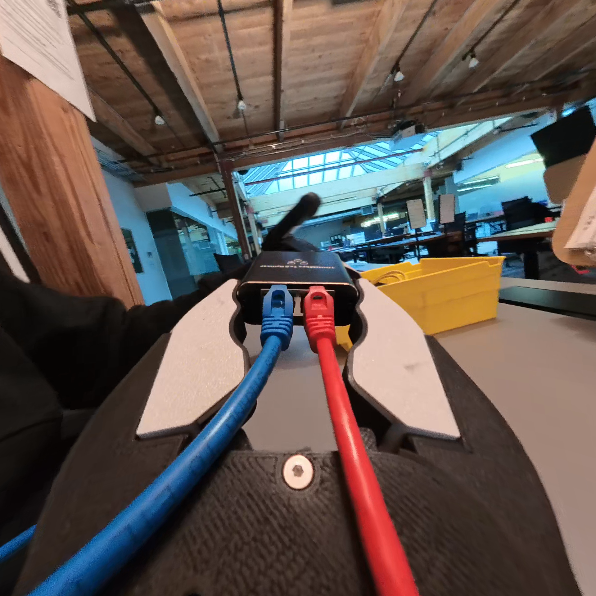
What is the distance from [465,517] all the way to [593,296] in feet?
2.007

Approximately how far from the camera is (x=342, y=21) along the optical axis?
296.6 cm

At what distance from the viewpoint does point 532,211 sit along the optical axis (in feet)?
11.583

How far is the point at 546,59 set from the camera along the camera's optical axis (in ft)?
14.509

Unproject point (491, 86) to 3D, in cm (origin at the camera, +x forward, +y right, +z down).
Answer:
(497.6, 385.1, -421.0)

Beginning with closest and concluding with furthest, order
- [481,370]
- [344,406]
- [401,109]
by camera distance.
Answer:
[344,406] → [481,370] → [401,109]

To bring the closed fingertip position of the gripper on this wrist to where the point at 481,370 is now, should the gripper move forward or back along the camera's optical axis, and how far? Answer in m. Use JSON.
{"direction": "forward", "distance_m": 0.144}

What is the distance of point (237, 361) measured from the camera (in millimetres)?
79

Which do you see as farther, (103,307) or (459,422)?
(103,307)

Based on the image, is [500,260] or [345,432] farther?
[500,260]

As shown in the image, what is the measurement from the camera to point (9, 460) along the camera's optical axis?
20.7cm

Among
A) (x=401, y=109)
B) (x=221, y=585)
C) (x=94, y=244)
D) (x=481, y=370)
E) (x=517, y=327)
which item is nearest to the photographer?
(x=221, y=585)

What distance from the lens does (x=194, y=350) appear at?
8.3 cm

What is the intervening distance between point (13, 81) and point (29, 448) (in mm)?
906

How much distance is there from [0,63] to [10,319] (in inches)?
30.93

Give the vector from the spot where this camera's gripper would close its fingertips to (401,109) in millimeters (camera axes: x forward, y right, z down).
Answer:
(4421, 1896, -3441)

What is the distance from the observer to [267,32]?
9.508 feet

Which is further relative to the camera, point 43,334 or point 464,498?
point 43,334

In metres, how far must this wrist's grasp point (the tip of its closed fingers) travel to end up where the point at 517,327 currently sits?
0.406

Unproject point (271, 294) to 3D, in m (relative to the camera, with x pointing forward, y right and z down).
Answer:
(0.101, -0.011, -0.001)

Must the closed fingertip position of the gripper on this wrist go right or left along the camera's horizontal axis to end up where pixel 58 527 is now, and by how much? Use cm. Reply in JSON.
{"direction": "left", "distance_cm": 4.4}

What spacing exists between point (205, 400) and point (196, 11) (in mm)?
3891

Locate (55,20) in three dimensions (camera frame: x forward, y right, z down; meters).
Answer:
(0.752, -0.729, -0.836)

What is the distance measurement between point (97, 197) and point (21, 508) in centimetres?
84.7

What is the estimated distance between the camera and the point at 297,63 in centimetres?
346.6

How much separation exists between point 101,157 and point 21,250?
4.633 m

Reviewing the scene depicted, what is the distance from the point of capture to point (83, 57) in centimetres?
268.7
